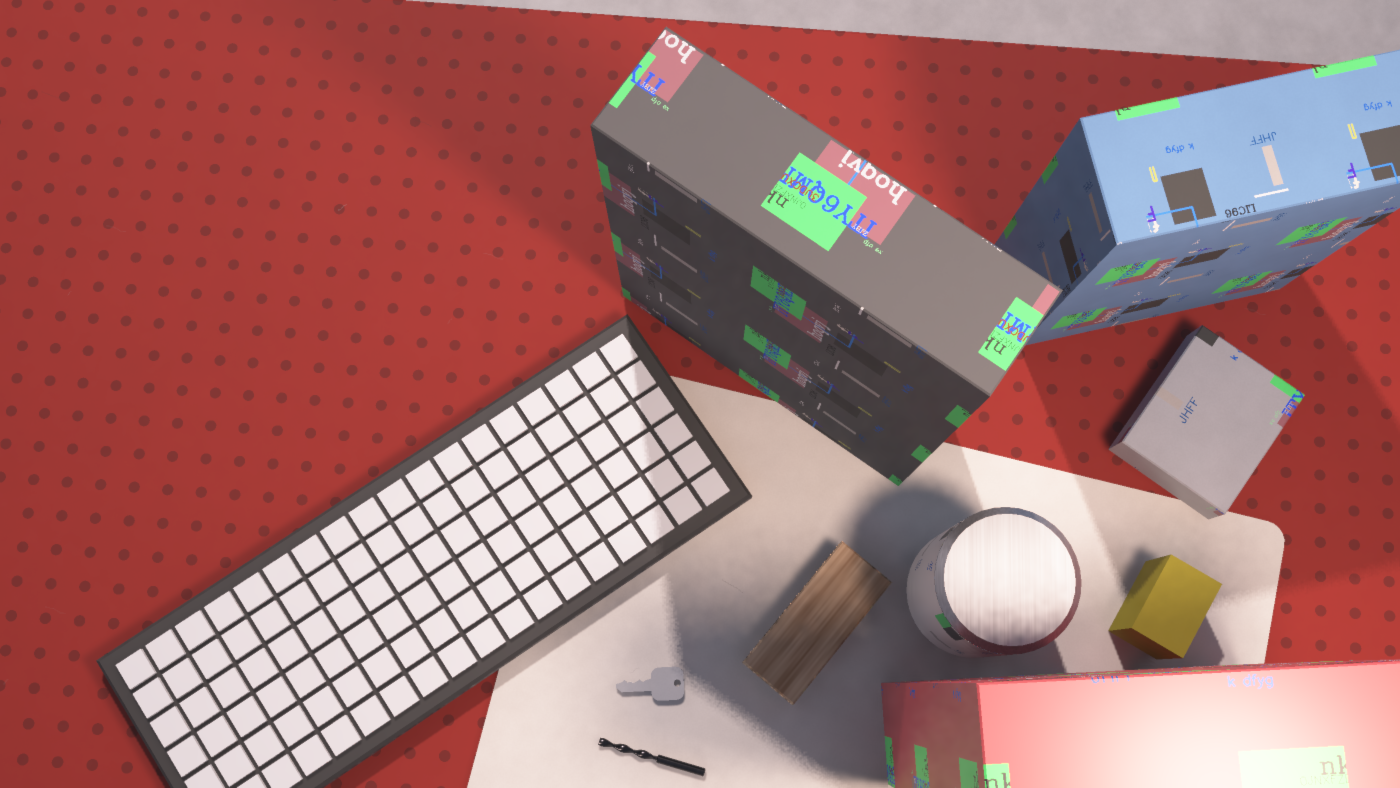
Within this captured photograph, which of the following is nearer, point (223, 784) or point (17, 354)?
point (223, 784)

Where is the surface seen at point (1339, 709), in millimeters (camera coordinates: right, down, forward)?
(237, 117, 543)

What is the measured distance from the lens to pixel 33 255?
88.2cm

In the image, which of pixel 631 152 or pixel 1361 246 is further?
pixel 1361 246

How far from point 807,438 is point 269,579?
318 millimetres

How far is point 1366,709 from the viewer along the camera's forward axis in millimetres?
543

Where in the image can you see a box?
(805, 261)

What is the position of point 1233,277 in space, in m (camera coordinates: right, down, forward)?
(0.295, -0.064, 0.808)

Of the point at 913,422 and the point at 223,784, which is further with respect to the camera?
the point at 223,784

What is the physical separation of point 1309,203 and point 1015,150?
0.246m

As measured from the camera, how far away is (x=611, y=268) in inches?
34.66

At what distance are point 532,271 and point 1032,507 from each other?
32.7cm

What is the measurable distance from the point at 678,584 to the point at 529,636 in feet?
0.295

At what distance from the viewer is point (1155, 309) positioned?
0.851m

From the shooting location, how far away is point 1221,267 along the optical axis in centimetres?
77.3

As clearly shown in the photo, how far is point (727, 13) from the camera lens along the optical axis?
1.929 metres

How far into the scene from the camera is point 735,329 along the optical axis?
2.510 feet

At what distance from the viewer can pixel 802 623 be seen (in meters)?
0.817
